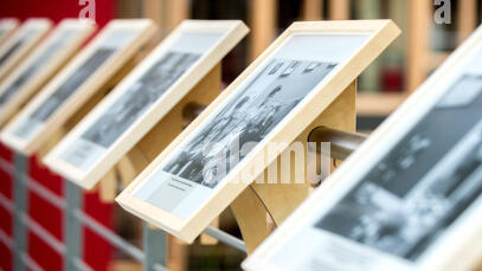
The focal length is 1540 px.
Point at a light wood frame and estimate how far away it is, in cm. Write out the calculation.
Position in the image: (280, 136)
Opposite edges: (149, 221), (389, 20)
Apparent size = √((389 - 149)² + (221 - 20)²) = 313 px
Real size ≈ 39.2 cm
Distance = focal length × real size / apparent size = 1540 × 39.2 / 313 = 192.9 cm
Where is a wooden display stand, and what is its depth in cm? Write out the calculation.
Position in the image: (288, 193)
Opposite edges: (243, 238), (355, 82)
Apparent size = √((355 - 243)² + (238 - 82)²) = 192 px
Real size ≈ 25.0 cm
Distance = focal length × real size / apparent size = 1540 × 25.0 / 192 = 200.5 cm
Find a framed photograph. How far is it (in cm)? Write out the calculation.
Position in the image: (252, 122)
Opposite edges: (146, 219), (387, 20)
Apparent size = √((387 - 146)² + (219 - 20)²) = 313 px
Real size ≈ 41.0 cm
Distance = focal length × real size / apparent size = 1540 × 41.0 / 313 = 201.7 cm
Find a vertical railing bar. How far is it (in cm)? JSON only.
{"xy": [19, 242], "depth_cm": 439.8}
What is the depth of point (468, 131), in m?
1.610
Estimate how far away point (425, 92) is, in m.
1.717
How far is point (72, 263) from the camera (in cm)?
359.1
